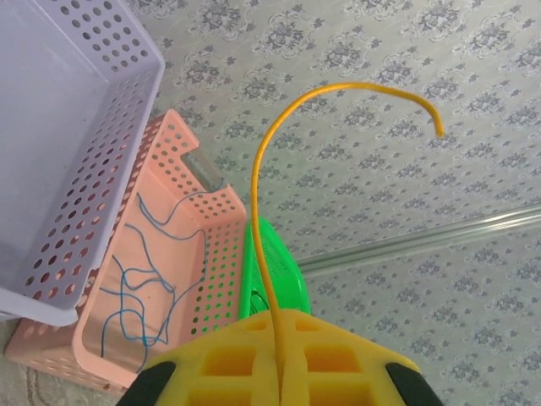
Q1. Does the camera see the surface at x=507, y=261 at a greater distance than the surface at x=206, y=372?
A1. yes

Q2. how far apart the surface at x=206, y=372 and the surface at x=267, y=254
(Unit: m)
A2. Around 0.574 m.

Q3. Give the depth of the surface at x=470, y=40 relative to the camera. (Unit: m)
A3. The camera is 0.457 m from the surface at x=470, y=40.

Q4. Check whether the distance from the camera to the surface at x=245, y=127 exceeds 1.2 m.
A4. no

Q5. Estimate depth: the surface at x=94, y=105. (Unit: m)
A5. 0.388 m or so.

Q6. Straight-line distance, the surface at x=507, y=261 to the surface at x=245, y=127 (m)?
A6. About 0.660 m apart.

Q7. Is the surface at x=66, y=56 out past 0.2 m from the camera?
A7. yes

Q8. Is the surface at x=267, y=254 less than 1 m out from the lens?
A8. yes

